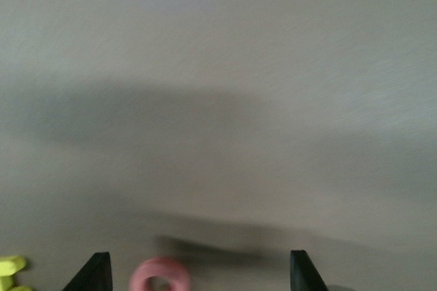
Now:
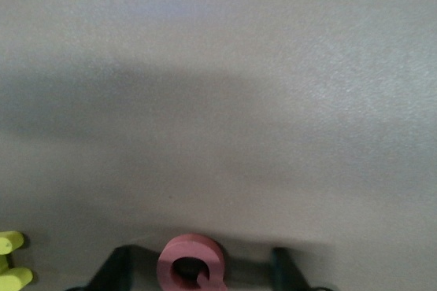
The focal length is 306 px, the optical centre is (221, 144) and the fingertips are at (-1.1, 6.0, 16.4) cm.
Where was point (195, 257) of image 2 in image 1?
[162, 276]
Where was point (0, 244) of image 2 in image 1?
[6, 267]
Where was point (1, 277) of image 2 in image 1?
out of view
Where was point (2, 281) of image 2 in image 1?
out of view
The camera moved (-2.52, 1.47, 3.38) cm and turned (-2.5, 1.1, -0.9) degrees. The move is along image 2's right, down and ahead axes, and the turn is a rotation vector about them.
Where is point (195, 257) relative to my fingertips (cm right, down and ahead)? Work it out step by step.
In image 1: (162, 276)
Lens distortion: small
Corrected for the turn = (162, 276) rotated by (2.5, -1.1, 0.9) degrees = (155, 260)
Parallax in x = 155 - 195 = -40 px
Pixels from centre = 155 - 221 = -66 px
Depth = (focal length * move right - pixels from centre * move ahead) / parallax = (306 * (-2.52) - (-66) * 3.38) / (-40) = (-771.12 - (-223.08)) / (-40) = -548.04 / (-40) = 13.7 cm
Right of the camera = (x - centre x) * depth / focal length = (195 - 221) * 13.7 / 306 = -1.2 cm
Down from the camera = (y - centre y) * depth / focal length = (257 - 144) * 13.7 / 306 = 5.1 cm
Offset = (right, down, depth) - fingertips = (-1.2, 5.1, 13.7) - (-1.1, 6.0, 16.4) = (-0.1, -0.9, -2.7) cm
Between the fingers? maybe
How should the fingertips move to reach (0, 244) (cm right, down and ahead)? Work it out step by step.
In image 1: (6, 267)
Lens distortion: small
Corrected for the turn = (6, 267) rotated by (2.5, -1.1, 0.9) degrees = (-1, 250)
Parallax in y = 250 - 244 = 6 px, too small to triangulate
Depth ~ 14.6 cm
Right of the camera ~ -10.7 cm
Down from the camera ~ 4.9 cm
Offset = (right, down, depth) - fingertips = (-10.7, 4.9, 14.6) - (-1.1, 6.0, 16.4) = (-9.6, -1.1, -1.8) cm
Between the fingers? no
